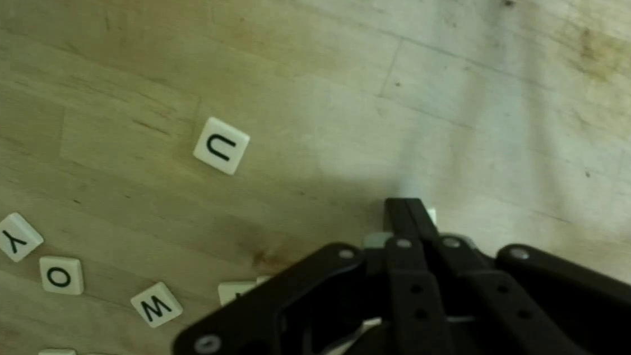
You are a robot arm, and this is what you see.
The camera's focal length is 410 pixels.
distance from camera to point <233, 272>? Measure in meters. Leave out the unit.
0.193

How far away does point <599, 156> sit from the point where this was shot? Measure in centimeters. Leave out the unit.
15.8

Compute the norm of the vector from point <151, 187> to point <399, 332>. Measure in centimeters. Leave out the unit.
14.0

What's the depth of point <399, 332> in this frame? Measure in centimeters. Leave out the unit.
8.0

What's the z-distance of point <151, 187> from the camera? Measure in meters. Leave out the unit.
0.185

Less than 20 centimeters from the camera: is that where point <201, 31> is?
Yes.

